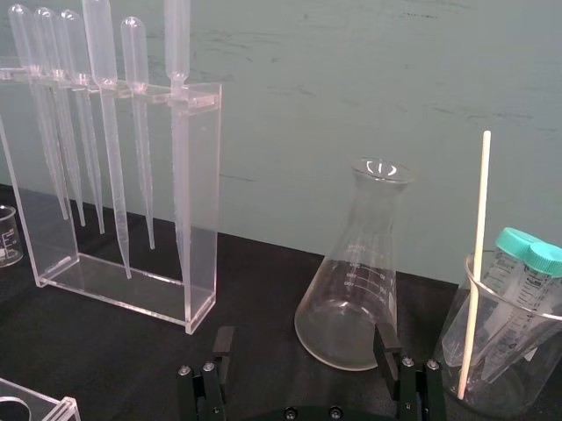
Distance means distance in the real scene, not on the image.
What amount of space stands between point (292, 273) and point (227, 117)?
38.6cm

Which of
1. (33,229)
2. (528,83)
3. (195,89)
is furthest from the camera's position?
(528,83)

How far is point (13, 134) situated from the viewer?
0.829ft

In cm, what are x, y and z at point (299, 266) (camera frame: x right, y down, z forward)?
(1.7, 5.5, 38.1)

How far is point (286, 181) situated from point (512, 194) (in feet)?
1.26

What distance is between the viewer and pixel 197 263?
260mm

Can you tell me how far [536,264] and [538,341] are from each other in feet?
0.15

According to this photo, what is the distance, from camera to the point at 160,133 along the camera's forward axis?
665 mm

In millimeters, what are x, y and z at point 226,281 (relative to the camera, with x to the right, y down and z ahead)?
(-57, 65, 344)

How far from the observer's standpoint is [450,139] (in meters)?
0.56

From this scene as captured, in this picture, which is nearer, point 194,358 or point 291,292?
point 194,358

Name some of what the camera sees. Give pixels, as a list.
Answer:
- glass beaker (505, 369)

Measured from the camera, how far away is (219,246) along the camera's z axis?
39.8 cm

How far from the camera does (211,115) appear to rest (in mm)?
235

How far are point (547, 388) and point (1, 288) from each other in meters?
0.46

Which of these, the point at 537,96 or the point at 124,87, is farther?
the point at 537,96

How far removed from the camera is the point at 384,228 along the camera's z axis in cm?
23.6

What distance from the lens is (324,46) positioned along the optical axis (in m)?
0.55
